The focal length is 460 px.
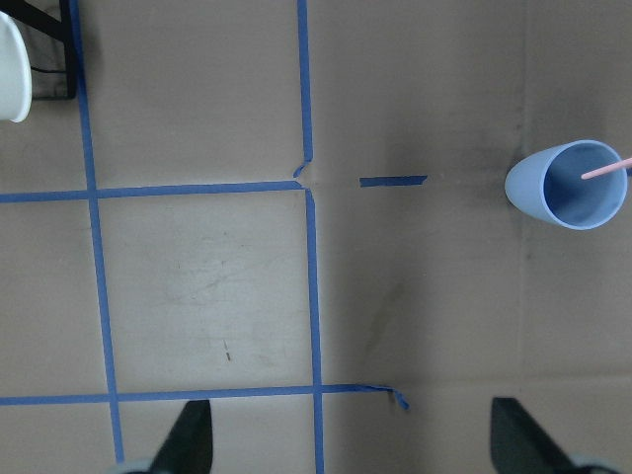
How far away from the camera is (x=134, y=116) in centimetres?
49.4

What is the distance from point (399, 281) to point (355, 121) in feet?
0.609

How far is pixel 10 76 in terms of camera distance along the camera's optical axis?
38.2 cm

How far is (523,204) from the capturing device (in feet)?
1.497

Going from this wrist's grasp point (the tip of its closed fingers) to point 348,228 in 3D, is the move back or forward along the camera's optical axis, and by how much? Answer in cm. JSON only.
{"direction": "forward", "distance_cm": 35.2}

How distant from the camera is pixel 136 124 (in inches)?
19.51

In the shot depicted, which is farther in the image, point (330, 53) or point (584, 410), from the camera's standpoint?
point (584, 410)

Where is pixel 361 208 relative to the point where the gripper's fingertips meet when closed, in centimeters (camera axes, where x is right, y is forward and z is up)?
(3.5, 34.9, 8.9)

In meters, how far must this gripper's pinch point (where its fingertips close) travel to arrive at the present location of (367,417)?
0.417

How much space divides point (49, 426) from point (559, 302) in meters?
0.617

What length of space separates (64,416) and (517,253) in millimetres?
563

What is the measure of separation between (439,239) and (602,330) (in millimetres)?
222

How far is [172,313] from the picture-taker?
0.525 metres

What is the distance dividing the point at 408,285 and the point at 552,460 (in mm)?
414

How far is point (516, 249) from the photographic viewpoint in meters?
0.517

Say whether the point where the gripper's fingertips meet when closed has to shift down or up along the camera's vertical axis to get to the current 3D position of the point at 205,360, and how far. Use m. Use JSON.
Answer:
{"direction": "down", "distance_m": 0.087}

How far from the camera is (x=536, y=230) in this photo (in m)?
0.514

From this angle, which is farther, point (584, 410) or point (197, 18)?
point (584, 410)

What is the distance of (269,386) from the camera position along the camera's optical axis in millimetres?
538

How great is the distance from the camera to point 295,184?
1.657ft

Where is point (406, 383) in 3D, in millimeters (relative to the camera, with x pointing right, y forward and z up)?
(101, 538, -174)

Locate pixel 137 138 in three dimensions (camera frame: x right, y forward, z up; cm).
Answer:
(-19.9, 49.8, 10.6)

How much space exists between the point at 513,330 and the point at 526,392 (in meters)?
0.080

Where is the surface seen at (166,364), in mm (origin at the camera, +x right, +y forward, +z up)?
(-180, 534, -150)
